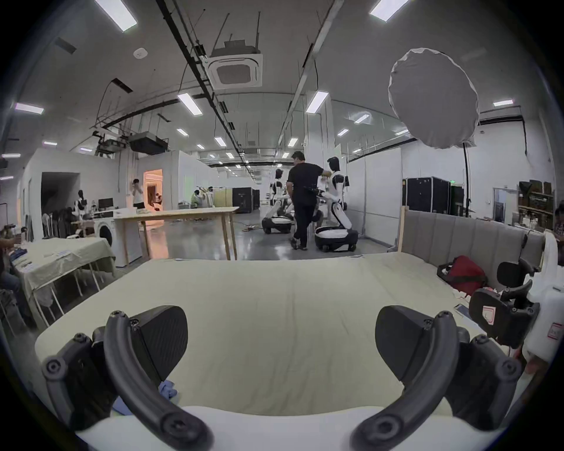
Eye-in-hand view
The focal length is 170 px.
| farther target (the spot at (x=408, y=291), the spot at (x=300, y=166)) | spot at (x=300, y=166) |
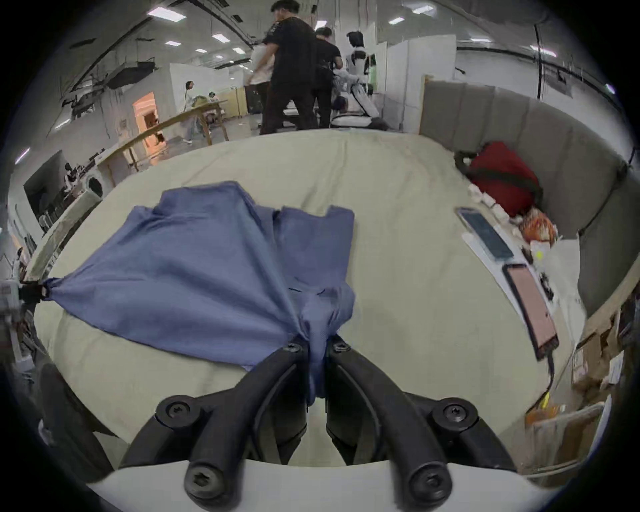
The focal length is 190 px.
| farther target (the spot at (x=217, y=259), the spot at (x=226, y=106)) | spot at (x=226, y=106) |
